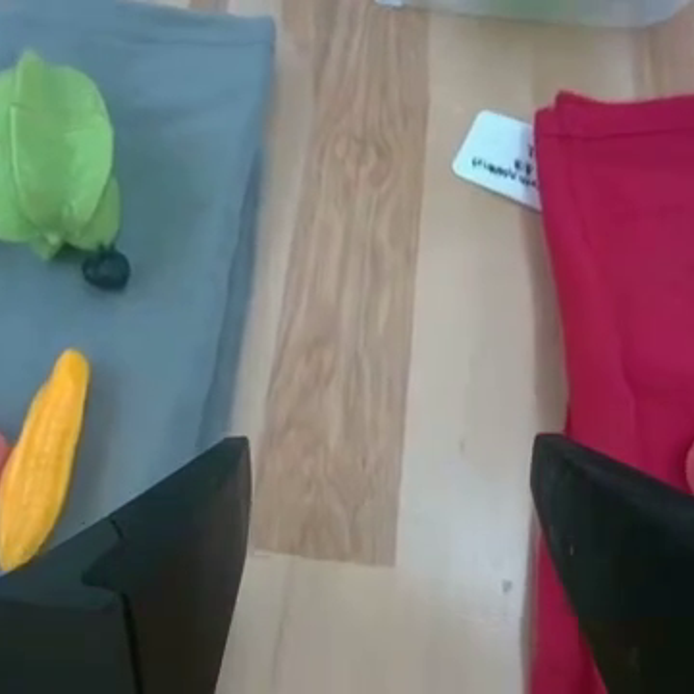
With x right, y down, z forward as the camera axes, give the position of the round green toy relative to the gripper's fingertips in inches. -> (-4.0, -3.3, 3.1)
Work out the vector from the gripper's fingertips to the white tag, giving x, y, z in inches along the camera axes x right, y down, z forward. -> (2.1, -3.6, 5.4)
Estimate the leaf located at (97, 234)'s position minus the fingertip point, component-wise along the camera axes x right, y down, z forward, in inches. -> (-3.5, -2.2, 3.8)
